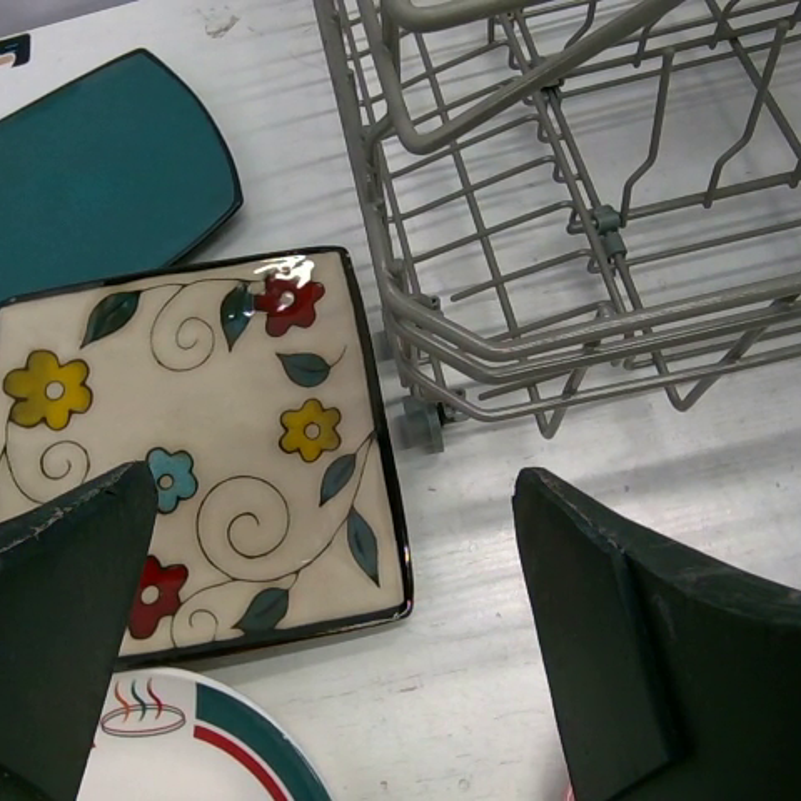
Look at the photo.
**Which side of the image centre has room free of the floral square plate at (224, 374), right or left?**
right

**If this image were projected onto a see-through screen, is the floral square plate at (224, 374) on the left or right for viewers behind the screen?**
right

